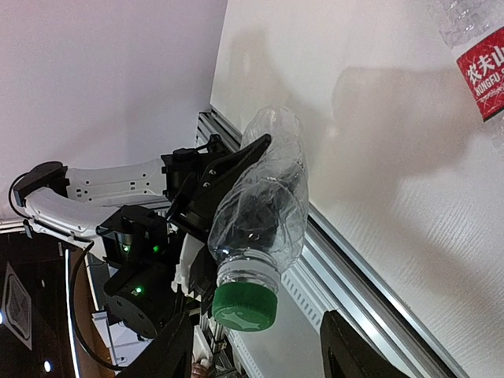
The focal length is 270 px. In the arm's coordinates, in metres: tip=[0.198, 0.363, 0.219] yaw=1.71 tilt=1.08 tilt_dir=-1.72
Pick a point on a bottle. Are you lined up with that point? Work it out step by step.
Bottle: pixel (256, 238)
Spot straight below the gripper: (458, 221)
Error right in the image ≈ -0.045 m
Error up in the image ≈ 0.017 m (measured parallel to the ground, though from here the point appears below the landing spot)
Image right, in the arm's axes = (cos(yaw), sin(yaw)) = (cos(1.71), sin(1.71)) = (-0.139, 0.990)
Image up, in the arm's axes = (-sin(yaw), cos(yaw)) = (-0.990, -0.139)
Move = error right × image right + error up × image up = -0.045 × (-0.139, 0.990) + 0.017 × (-0.990, -0.139) = (-0.011, -0.047) m
New position = tip + move = (0.198, 0.363) + (-0.011, -0.047) = (0.187, 0.316) m
Distance to move = √((-0.011)² + (-0.047)²) = 0.048 m
Lined up (within 0.02 m)? 0.048 ≥ 0.02, so no
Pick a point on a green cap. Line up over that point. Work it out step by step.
Green cap: pixel (244, 306)
Spot straight below the gripper: (458, 221)
Error right in the image ≈ -0.017 m
Error up in the image ≈ -0.002 m
Image right, in the arm's axes = (cos(yaw), sin(yaw)) = (cos(1.71), sin(1.71)) = (-0.139, 0.990)
Image up, in the arm's axes = (-sin(yaw), cos(yaw)) = (-0.990, -0.139)
Move = error right × image right + error up × image up = -0.017 × (-0.139, 0.990) + (-0.002) × (-0.990, -0.139) = (0.004, -0.017) m
New position = tip + move = (0.198, 0.363) + (0.004, -0.017) = (0.202, 0.346) m
Distance to move = √(0.004² + (-0.017)²) = 0.017 m
Lined up before the move (within 0.02 m)? 0.017 < 0.02, so yes
